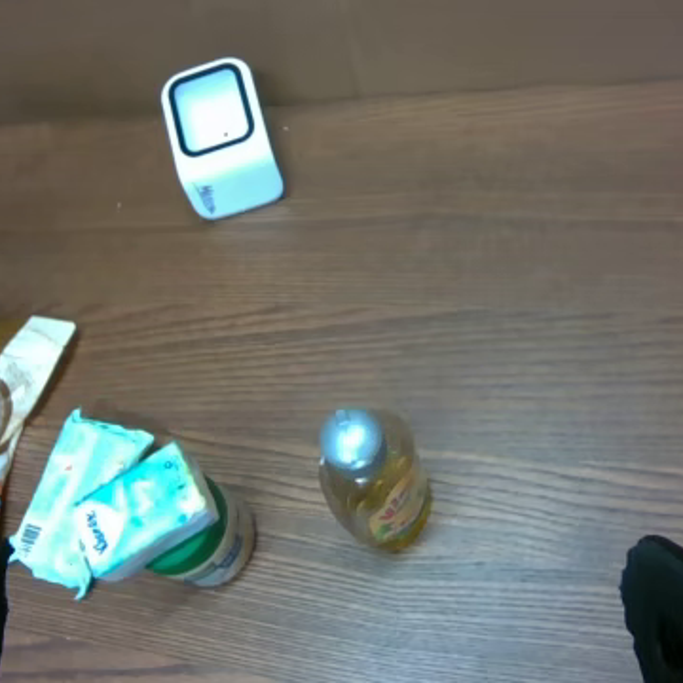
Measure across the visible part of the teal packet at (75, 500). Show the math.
Actual size ≈ 12.2 cm
Edges: (42, 579), (109, 424)
Size in the image = √((109 − 42)² + (579 − 424)²) = 169 px
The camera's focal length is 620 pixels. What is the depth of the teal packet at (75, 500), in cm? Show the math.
Distance = focal length × actual size ÷ size in the image = 620 × 12.2 ÷ 169 = 44.8 cm
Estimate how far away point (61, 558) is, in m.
0.450
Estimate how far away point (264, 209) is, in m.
0.599
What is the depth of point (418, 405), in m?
0.467
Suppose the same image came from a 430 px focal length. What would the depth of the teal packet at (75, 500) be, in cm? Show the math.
Distance = focal length × actual size ÷ size in the image = 430 × 12.2 ÷ 169 = 31.0 cm
